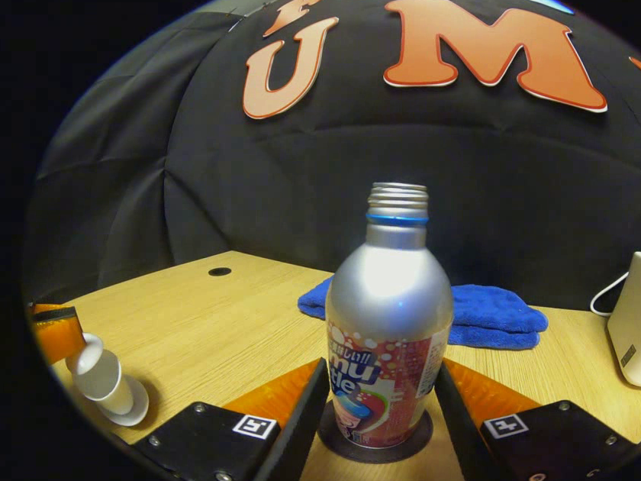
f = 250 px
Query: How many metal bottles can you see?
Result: There is one metal bottle.
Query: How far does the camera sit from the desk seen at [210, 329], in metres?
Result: 0.280m
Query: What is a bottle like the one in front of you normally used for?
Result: It is normally used to hold a drink.
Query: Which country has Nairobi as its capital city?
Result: Nairobi is the capital of Kenya.
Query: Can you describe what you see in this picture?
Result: I see a silver bottle with a colourful label held between my gripper's fingers above a light wooden table, with a blue cloth behind it and a black curtain-like backdrop bearing big orange letters.
